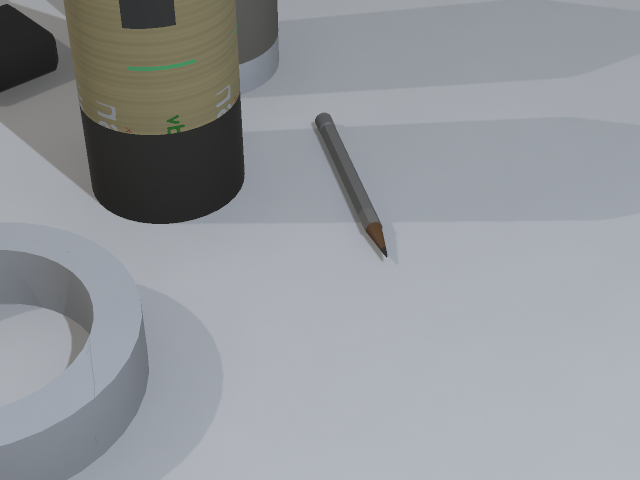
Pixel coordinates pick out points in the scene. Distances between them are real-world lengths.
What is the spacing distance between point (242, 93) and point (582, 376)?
210mm

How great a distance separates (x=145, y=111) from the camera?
16.88 inches

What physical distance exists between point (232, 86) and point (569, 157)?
142 mm

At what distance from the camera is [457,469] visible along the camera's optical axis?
1.198 ft

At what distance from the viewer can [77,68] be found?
0.435m

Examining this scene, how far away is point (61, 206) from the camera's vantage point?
46.9 centimetres

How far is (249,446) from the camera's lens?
0.373 metres

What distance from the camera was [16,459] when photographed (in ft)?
1.139

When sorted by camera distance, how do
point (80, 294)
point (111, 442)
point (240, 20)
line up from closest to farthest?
1. point (111, 442)
2. point (80, 294)
3. point (240, 20)

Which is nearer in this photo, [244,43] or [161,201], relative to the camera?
[161,201]

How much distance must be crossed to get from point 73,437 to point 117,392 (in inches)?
0.76

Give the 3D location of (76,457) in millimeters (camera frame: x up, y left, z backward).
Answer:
(-64, 72, -361)

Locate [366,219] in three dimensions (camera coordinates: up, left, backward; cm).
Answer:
(0.8, -1.7, -45.1)

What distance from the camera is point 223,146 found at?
0.453m

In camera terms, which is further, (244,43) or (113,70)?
(244,43)

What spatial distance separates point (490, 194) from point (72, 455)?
19.6cm

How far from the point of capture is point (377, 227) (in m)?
0.447

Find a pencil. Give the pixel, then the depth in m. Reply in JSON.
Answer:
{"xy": [351, 180], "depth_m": 0.470}
